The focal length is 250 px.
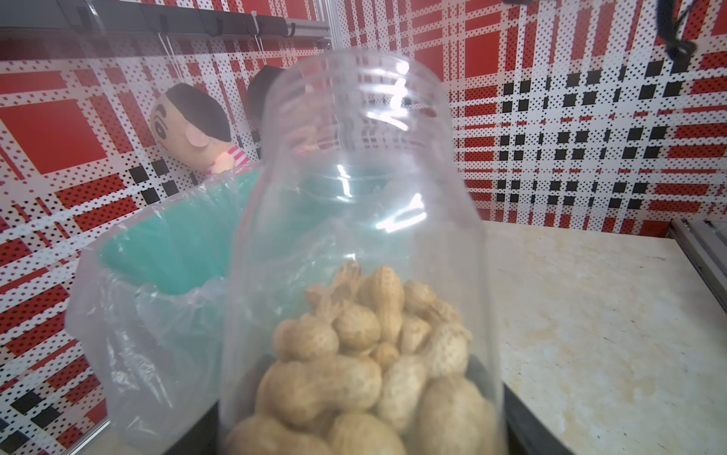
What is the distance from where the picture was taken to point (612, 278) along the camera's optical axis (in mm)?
413

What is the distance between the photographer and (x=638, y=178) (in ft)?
1.657

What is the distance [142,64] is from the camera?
1.239ft

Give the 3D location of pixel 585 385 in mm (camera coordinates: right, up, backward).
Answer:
(252, -173, -295)

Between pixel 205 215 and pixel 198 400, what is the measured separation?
0.188 m

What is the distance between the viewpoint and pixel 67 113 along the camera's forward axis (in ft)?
1.062

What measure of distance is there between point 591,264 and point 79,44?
0.815 m

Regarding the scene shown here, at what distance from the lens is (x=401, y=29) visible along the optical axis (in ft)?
1.979

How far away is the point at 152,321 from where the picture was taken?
0.125 m

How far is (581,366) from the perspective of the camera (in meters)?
0.312

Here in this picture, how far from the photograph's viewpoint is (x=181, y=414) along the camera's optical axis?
0.135 m

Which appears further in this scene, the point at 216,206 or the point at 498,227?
the point at 498,227

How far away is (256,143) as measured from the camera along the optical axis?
559 mm

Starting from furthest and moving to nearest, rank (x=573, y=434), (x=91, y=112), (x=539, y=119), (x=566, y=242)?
1. (x=539, y=119)
2. (x=566, y=242)
3. (x=91, y=112)
4. (x=573, y=434)

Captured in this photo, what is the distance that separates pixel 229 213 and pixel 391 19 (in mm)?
583

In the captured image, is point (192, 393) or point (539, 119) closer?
point (192, 393)

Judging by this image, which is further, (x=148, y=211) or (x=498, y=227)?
(x=498, y=227)

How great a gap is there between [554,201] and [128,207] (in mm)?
831

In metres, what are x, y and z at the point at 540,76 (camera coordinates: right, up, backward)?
(0.347, 0.279, -0.512)

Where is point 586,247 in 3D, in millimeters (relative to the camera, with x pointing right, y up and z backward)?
(416, -40, -485)

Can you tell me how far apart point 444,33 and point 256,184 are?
53.0 cm

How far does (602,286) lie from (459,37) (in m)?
0.522

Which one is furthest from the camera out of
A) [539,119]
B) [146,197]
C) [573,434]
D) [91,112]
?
[539,119]
